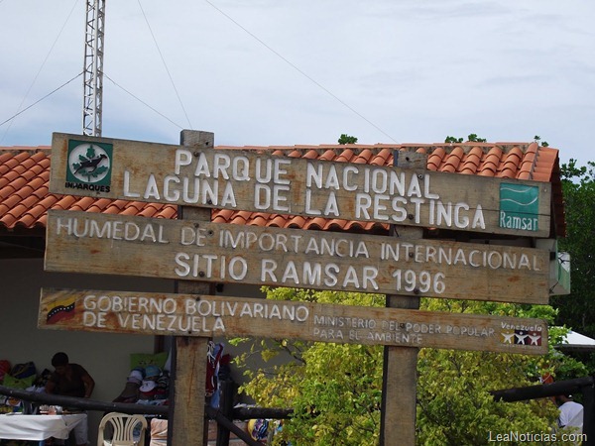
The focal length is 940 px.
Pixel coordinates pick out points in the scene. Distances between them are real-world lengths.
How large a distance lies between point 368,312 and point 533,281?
3.86ft

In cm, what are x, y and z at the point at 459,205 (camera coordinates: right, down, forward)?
(107, -11, 619)

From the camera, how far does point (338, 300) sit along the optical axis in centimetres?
765

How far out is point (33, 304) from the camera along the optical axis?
1218 centimetres

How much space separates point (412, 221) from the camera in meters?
6.09

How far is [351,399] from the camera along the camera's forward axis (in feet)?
21.5

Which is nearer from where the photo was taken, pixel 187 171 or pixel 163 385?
pixel 187 171

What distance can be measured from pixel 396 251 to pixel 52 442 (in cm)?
633

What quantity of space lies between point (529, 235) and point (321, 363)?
1.82 m

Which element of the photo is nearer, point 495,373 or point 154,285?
point 495,373

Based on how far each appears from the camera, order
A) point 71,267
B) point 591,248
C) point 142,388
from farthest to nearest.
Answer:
point 591,248
point 142,388
point 71,267

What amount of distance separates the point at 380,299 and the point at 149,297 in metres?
2.46

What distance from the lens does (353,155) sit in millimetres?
11664

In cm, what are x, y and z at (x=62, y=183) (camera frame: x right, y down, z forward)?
(-141, -24, 562)

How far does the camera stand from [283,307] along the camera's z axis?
19.0 feet

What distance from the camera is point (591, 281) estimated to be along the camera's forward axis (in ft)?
82.5

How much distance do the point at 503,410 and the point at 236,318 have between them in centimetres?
213

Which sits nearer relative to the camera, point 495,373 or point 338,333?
point 338,333

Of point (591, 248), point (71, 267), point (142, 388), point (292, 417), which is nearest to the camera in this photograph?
point (71, 267)

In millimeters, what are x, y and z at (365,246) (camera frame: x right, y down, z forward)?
(433, 148, 5969)

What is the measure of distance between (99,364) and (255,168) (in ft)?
22.6

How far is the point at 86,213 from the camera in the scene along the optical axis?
5.60 meters

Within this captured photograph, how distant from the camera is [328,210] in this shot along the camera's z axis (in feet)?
19.6
